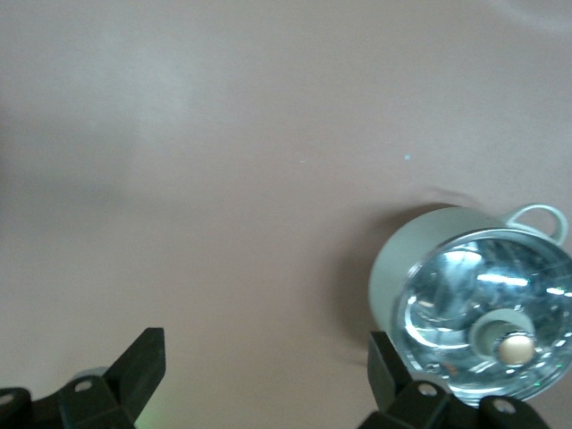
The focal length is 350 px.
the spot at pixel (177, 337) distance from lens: 59 cm
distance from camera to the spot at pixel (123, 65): 50 cm
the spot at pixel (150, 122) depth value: 51 cm
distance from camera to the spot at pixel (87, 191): 54 cm
